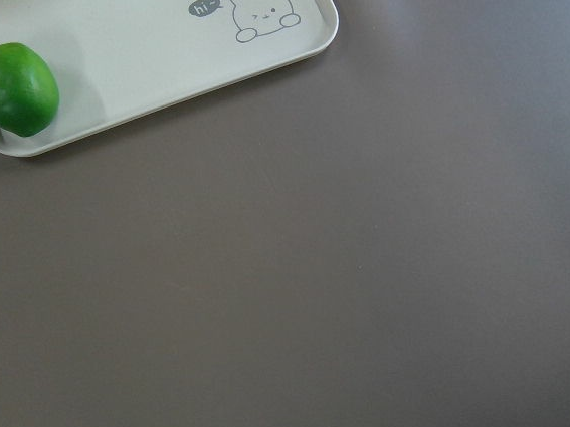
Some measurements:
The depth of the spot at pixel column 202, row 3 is 41 cm.
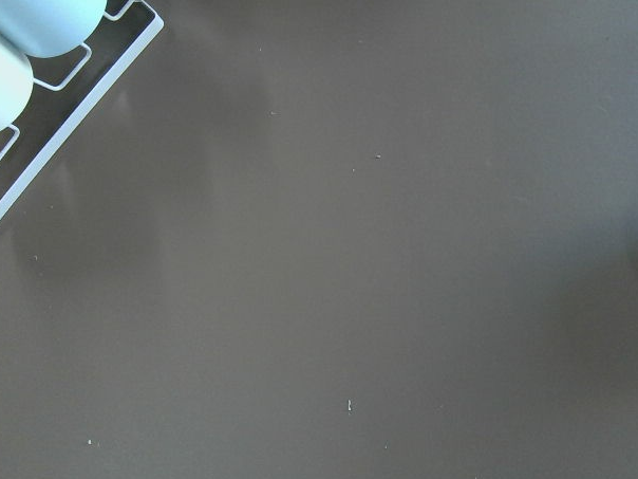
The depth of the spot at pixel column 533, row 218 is 37 cm.
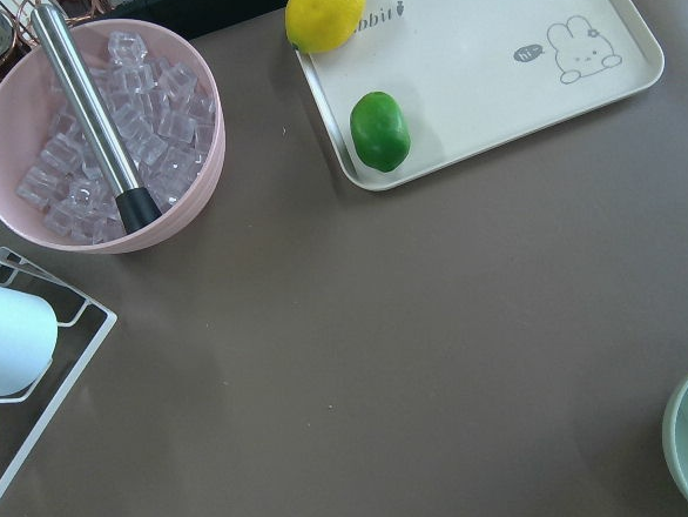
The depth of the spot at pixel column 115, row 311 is 49 cm.
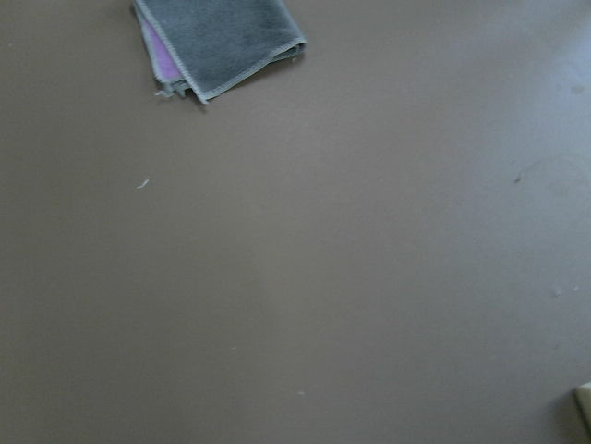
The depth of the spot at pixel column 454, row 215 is 34 cm.
